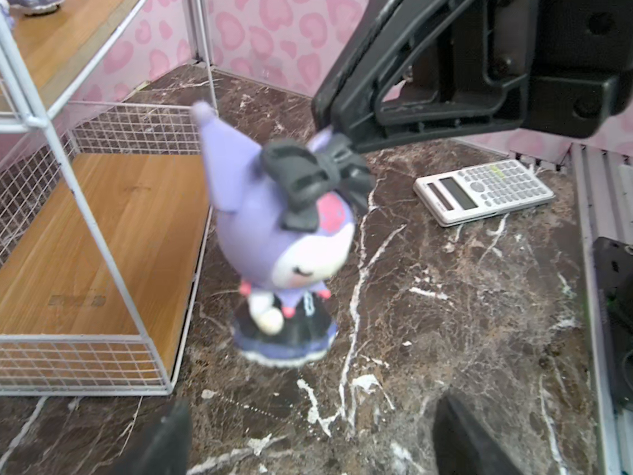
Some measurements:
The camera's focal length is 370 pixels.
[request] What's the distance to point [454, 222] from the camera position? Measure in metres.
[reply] 0.461 m
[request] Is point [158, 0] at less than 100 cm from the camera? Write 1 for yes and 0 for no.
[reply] 1
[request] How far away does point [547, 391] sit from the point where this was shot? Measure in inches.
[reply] 13.5 in
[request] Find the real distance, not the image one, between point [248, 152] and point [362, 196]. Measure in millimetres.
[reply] 31 mm
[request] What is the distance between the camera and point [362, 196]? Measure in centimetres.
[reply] 9.7 cm
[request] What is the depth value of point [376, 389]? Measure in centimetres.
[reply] 33.6 cm
